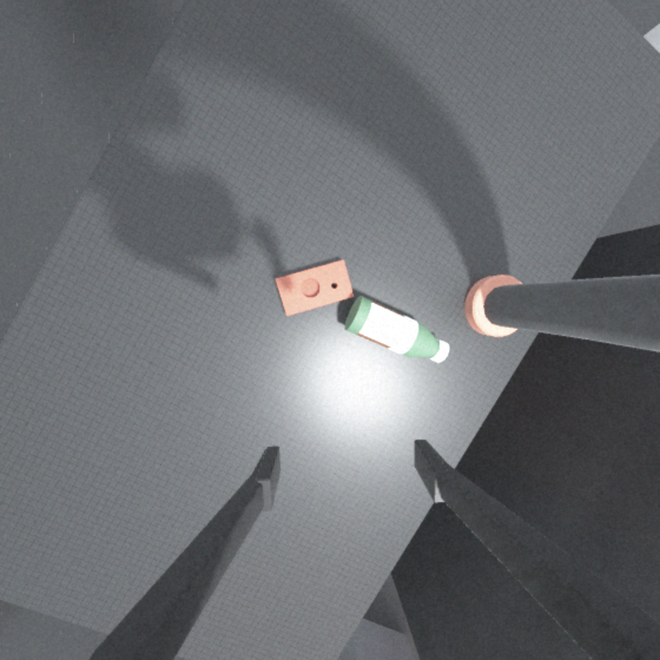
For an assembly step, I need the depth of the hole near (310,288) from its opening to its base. 9 mm
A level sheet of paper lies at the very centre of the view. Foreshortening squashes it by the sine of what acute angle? 81 deg
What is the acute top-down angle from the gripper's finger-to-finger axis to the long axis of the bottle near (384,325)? 26 deg
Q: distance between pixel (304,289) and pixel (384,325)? 118 mm
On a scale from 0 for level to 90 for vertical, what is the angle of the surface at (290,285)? 0 deg
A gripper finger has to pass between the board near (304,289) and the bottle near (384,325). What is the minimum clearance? 6 mm
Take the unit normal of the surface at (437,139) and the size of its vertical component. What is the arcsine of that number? 90 deg
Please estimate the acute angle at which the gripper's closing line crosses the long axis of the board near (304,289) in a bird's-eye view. 14 deg
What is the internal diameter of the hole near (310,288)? 25 mm
